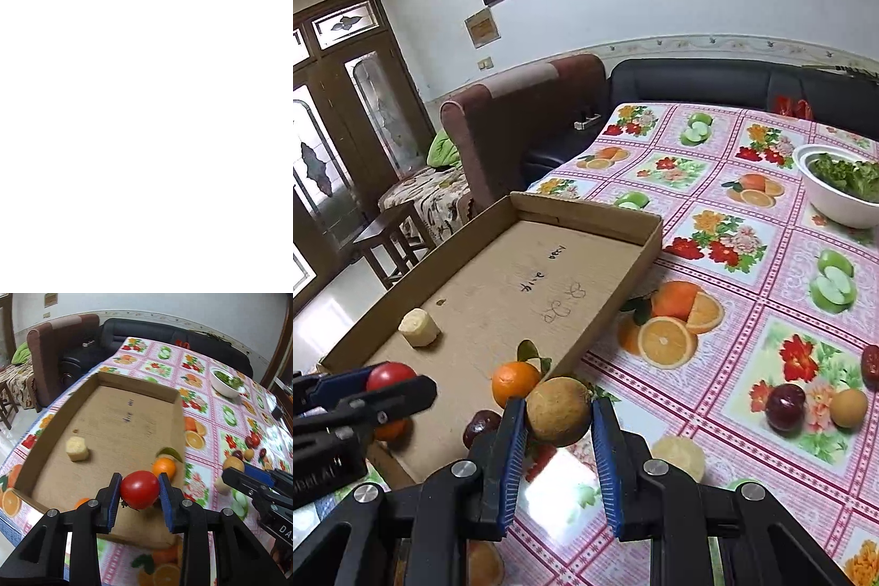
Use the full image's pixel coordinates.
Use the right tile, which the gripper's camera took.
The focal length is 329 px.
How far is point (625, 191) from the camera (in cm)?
39.1
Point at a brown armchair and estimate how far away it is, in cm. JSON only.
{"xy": [527, 110], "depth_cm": 126.0}
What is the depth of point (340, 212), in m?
2.423
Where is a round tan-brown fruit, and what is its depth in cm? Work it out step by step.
Position in the image: (559, 418)
Edge pixels: (527, 412), (591, 412)
Apparent size = 591 - 527 = 64 px
True size ≈ 2.2 cm
Distance = focal length × true size / apparent size = 329 × 2.2 / 64 = 11.3 cm
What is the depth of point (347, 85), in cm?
188.4
